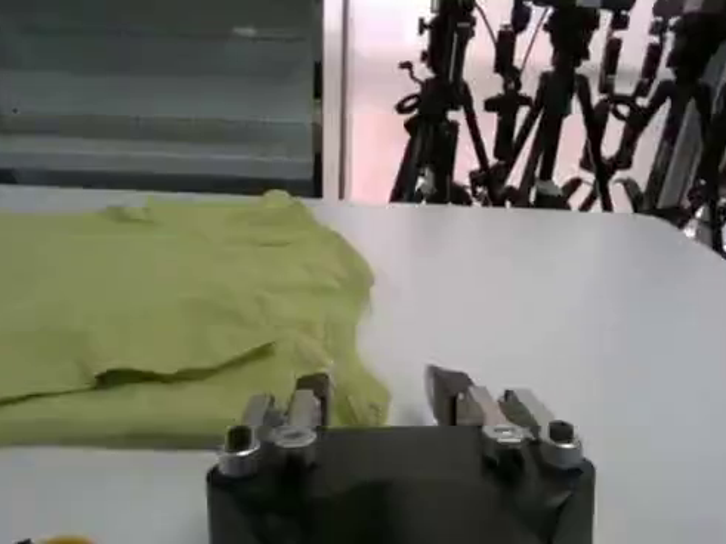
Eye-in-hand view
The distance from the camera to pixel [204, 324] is 30.6cm.
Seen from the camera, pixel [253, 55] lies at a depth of 123.2cm.
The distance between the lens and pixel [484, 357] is 28.9cm.
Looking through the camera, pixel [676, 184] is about 110.7cm away.
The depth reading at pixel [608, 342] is 30.8cm.
